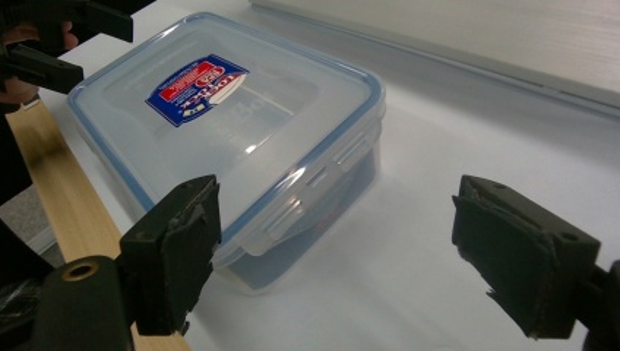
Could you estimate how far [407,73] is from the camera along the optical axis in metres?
0.254

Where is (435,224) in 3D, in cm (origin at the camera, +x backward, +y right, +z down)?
(-17.6, 7.0, 2.7)

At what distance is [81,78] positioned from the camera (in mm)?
226

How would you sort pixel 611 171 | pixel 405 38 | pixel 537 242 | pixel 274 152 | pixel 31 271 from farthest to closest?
pixel 31 271, pixel 405 38, pixel 611 171, pixel 274 152, pixel 537 242

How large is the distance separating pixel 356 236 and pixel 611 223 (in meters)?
0.126

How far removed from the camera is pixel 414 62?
0.260m

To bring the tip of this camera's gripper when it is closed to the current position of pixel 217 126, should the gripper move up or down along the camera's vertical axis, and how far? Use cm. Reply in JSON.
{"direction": "up", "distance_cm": 3.2}

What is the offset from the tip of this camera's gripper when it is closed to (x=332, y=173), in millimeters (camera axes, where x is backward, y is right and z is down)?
(-39, 2, -7)

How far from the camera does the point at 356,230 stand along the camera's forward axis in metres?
0.185

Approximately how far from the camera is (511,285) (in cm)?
7.2

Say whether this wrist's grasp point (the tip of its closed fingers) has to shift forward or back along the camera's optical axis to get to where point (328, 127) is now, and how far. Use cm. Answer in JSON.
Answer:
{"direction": "forward", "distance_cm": 3.5}

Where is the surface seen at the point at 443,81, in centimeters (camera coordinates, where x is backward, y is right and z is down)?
(-23.9, 10.2, -7.1)

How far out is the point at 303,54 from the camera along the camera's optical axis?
7.18 inches

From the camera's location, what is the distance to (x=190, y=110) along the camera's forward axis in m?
0.175

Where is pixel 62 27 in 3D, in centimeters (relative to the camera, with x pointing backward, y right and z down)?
(-27.4, -21.4, -12.8)

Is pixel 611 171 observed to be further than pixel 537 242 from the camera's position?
Yes

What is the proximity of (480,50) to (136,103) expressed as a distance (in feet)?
0.774

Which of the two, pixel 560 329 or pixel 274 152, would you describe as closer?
pixel 560 329

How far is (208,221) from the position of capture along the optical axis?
87mm

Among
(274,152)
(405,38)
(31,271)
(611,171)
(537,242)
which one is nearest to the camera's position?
(537,242)

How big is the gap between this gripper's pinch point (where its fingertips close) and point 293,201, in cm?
3.2

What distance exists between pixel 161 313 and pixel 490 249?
3.09 inches

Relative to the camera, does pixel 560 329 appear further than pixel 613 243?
No

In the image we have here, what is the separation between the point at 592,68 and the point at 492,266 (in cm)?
19.7

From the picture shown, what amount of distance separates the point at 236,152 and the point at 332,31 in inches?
8.63

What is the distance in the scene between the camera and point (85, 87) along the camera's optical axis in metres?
0.214

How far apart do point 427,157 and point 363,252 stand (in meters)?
0.076
